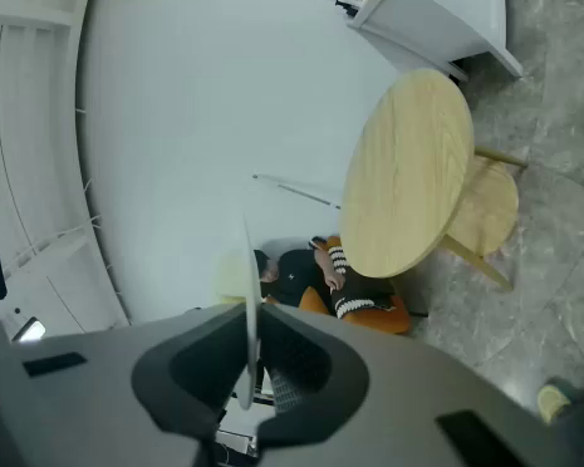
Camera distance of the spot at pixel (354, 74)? 787 mm.
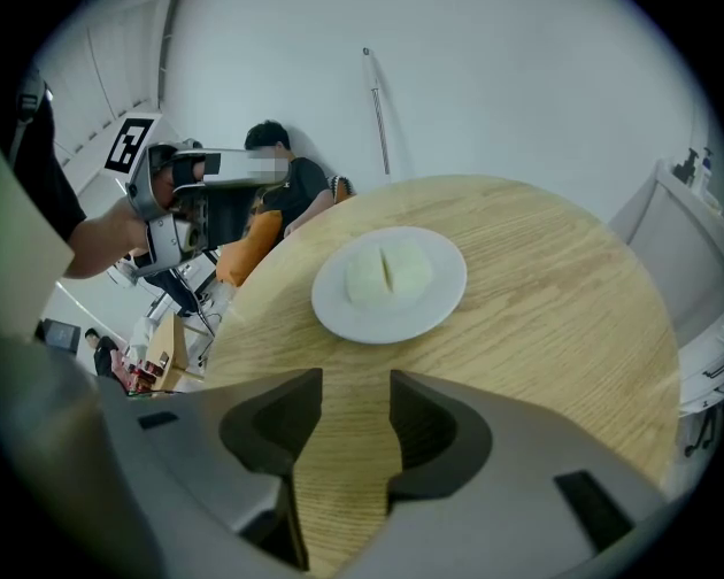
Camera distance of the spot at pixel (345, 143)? 642 mm.
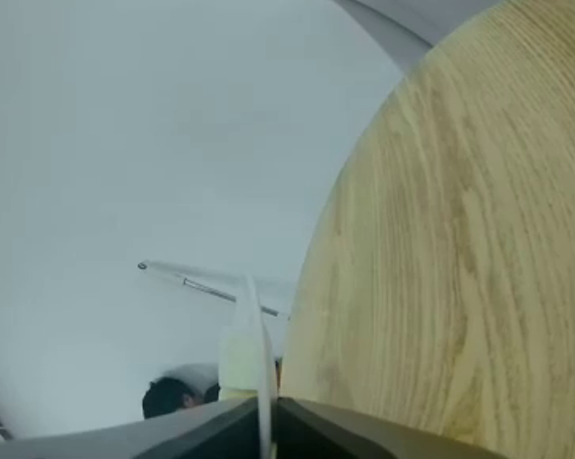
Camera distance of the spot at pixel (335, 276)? 281 mm.
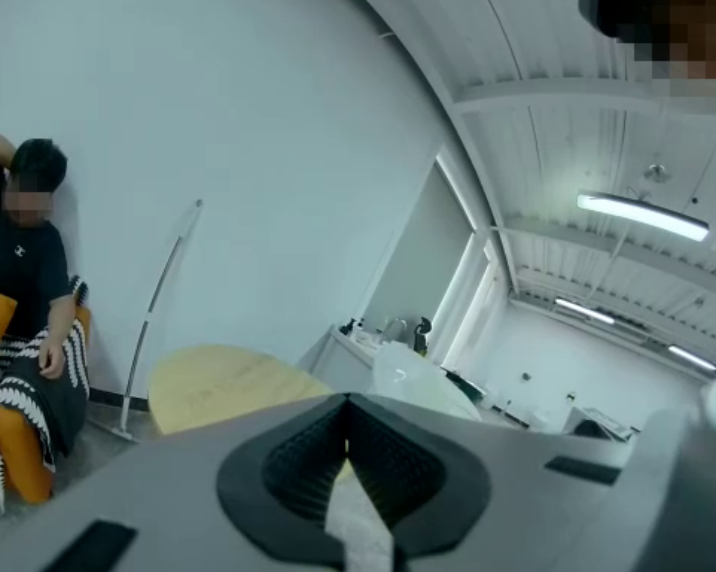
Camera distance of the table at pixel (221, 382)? 474 mm.
